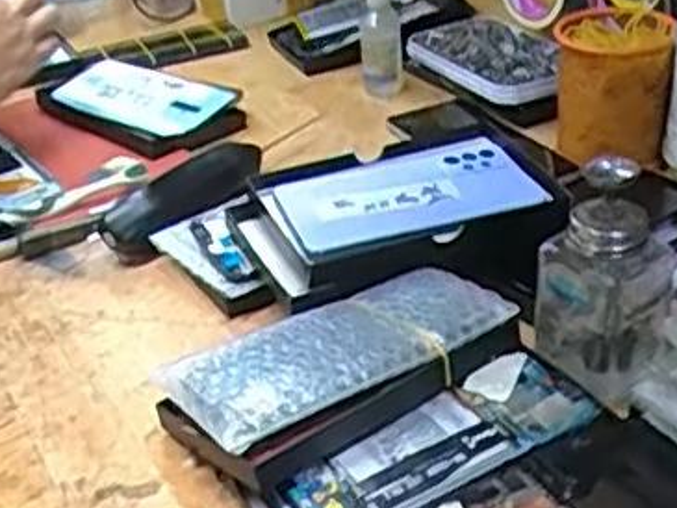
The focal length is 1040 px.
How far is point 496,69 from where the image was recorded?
81.3cm

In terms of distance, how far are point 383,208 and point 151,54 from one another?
15.20 inches

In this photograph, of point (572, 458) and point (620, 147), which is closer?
point (572, 458)

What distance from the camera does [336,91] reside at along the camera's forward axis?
0.872 meters

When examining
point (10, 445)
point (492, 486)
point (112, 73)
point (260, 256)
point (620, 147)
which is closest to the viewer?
point (492, 486)

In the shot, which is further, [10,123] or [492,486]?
[10,123]

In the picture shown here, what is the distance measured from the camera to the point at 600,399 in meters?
0.513

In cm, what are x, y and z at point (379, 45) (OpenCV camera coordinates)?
(3.2, -16.5, 82.3)

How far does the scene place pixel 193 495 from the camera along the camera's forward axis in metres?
0.499

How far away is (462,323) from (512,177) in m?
0.147

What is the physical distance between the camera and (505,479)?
0.466 m

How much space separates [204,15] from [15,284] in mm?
439

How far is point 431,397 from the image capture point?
1.684 feet

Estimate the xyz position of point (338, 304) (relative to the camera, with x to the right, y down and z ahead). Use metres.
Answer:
(0.000, 0.027, 0.559)

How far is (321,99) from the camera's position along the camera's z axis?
34.12 inches

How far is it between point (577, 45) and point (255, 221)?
248 mm

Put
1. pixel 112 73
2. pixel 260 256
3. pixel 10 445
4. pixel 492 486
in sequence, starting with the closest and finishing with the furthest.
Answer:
pixel 492 486 → pixel 10 445 → pixel 260 256 → pixel 112 73

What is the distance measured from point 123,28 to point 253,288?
49.3 cm

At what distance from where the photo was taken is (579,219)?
49.9 centimetres

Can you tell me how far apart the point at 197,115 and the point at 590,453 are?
403 millimetres

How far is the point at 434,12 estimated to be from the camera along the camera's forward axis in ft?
2.938

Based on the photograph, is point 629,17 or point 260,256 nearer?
point 260,256

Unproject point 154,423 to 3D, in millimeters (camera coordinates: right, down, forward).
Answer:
(-94, 87, 543)
